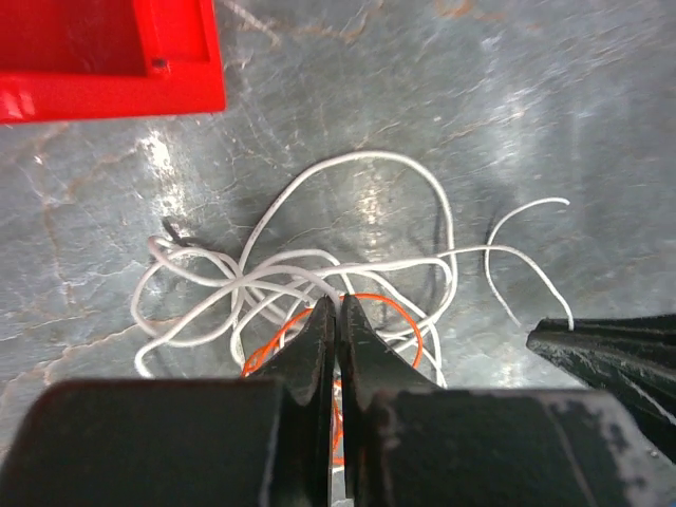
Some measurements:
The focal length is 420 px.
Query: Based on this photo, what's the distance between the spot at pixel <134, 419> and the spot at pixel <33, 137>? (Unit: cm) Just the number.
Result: 16.7
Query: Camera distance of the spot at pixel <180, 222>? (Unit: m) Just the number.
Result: 0.174
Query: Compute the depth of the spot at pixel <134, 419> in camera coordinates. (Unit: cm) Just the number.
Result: 3.2
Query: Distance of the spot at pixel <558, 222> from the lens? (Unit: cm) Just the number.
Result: 21.9
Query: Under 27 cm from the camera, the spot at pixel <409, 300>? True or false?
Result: True.
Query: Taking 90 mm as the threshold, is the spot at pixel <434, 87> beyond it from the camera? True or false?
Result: True.
